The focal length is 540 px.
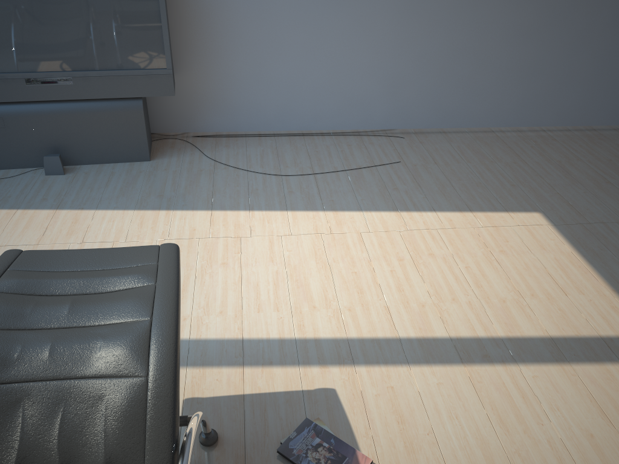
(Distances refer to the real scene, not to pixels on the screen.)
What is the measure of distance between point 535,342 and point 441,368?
530mm

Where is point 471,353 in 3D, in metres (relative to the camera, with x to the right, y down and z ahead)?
(0.76, 0.57, 2.52)

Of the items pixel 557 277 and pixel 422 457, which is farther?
pixel 557 277

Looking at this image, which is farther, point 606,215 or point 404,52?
point 404,52

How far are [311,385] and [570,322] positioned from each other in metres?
1.39

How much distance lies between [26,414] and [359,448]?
1197 mm

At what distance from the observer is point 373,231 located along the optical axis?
340cm

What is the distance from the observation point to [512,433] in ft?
7.06

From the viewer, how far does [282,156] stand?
169 inches

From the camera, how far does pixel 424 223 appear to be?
350cm

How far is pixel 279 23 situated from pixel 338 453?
10.8ft

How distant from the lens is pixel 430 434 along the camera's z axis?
2.13 metres

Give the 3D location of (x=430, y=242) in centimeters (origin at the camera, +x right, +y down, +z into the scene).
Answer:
(75, 7, 331)

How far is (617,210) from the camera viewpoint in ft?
12.2

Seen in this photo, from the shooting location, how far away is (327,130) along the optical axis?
470 centimetres

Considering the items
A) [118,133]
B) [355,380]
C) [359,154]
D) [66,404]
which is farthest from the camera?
[359,154]

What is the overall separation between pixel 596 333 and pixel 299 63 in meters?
2.95

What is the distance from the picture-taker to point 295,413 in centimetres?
220

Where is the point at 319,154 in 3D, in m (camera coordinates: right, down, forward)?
(0.08, -0.63, 4.35)

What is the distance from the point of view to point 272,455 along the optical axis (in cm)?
204

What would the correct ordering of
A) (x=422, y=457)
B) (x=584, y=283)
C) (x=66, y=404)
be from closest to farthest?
(x=66, y=404), (x=422, y=457), (x=584, y=283)

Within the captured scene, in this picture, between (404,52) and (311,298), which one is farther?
(404,52)

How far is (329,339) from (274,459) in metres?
0.69
